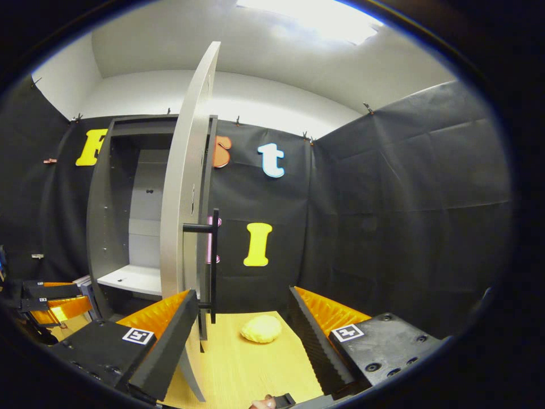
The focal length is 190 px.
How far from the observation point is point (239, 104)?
55.63 inches

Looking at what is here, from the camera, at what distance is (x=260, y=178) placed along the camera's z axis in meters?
1.136

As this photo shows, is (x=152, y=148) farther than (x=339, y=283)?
No

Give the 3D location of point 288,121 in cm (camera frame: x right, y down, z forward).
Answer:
(18.5, -90.6, 159.5)

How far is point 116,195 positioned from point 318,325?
728 millimetres

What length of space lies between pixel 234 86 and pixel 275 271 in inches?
74.56

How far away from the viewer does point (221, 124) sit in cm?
105.6

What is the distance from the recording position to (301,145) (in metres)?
1.310

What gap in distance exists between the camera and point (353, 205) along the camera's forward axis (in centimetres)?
94.8

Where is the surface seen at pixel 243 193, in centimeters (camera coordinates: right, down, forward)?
(-17.4, -7.2, 107.5)

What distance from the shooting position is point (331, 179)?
1.135 metres

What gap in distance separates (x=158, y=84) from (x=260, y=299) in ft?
6.989

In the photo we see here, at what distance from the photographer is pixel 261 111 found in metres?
1.480

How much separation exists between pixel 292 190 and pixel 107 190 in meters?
1.052

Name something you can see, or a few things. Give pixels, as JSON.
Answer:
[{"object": "door", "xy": [186, 187]}]

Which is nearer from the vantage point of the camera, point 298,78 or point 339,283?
point 339,283

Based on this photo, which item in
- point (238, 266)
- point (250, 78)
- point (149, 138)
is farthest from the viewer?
point (250, 78)

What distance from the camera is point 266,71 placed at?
1.551 meters
